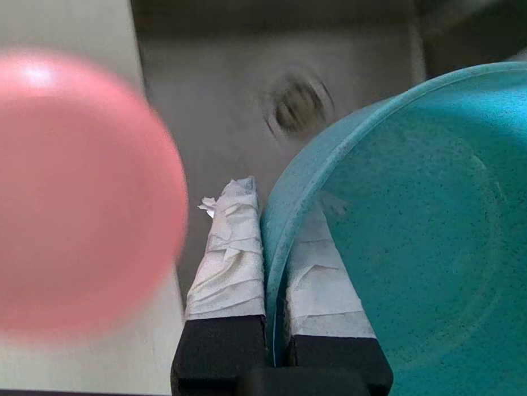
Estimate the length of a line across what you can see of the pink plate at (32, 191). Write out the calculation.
Real size ≈ 19.2 cm
Edge pixels: (5, 329), (59, 56)
Size in pixels = √((59 - 5)² + (329 - 56)²) = 278 px
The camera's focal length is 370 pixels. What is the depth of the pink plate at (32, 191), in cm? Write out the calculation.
Distance from the camera = focal length × real size / size in pixels = 370 × 19.2 / 278 = 25.6 cm
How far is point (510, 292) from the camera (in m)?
0.152
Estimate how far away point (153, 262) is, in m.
0.283
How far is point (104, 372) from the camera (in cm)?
28.7
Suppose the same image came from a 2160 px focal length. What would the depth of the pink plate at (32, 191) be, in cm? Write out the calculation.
Distance from the camera = focal length × real size / size in pixels = 2160 × 19.2 / 278 = 149.2 cm
